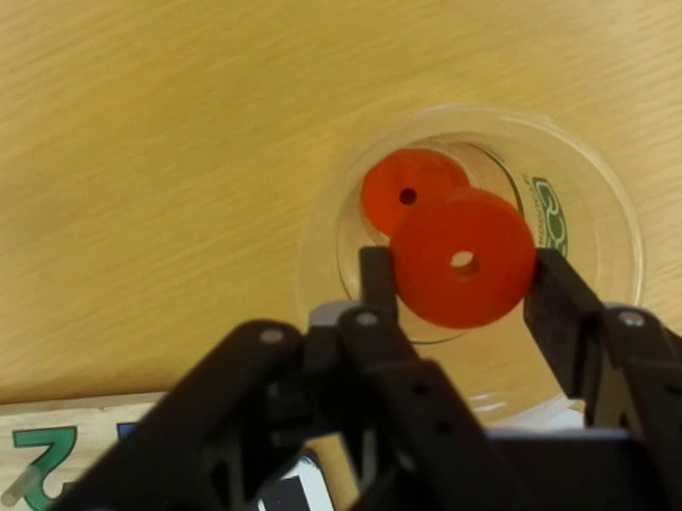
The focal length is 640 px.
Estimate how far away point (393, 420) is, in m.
0.09
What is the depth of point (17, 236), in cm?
27.5
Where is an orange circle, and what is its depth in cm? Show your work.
Position in the image: (460, 288)
Opposite edges: (445, 193), (481, 325)
Size in pixels = √((481 - 445)² + (325 - 193)²) = 137 px
Actual size ≈ 3.6 cm
Depth = focal length · actual size / size in pixels = 640 · 3.6 / 137 = 16.8 cm
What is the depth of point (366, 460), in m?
0.11
